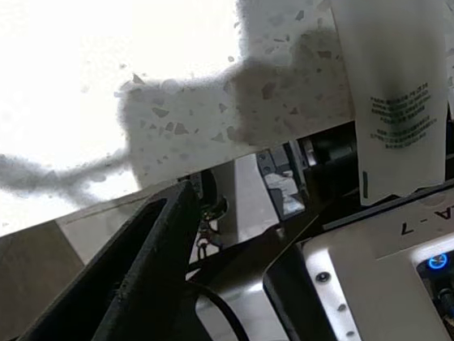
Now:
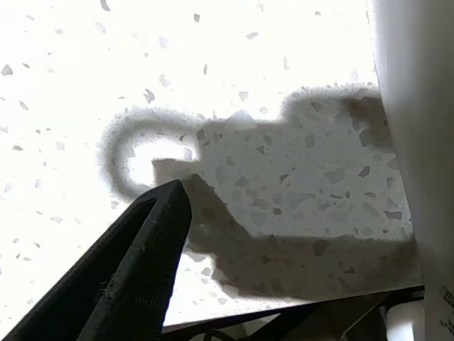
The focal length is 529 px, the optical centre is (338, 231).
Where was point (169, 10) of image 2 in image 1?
out of view
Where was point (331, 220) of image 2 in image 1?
[276, 63]
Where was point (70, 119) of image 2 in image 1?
out of view
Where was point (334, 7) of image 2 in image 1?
out of view
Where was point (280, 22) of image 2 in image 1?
out of view
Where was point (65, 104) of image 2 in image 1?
out of view
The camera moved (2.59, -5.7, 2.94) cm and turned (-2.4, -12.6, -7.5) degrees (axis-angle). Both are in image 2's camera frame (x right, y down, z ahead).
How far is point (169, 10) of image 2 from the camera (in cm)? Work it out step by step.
Match in image 1: out of view, so can't triangulate
Estimated depth ~ 10.8 cm
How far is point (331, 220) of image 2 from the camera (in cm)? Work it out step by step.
Match in image 1: (276, 63)
Lens distortion: small
Corrected for the turn = (276, 63) rotated by (2.4, 12.6, 7.5) degrees = (417, 39)
Parallax in y = 39 - 220 = -181 px
Pixels from centre = 39 - 231 = -192 px
Depth = (focal length * move down - pixels from centre * move ahead) / parallax = (529 * (-5.7) - (-192) * 2.94) / (-181) = (-3015.3 - (-564.48)) / (-181) = -2450.82 / (-181) = 13.5 cm
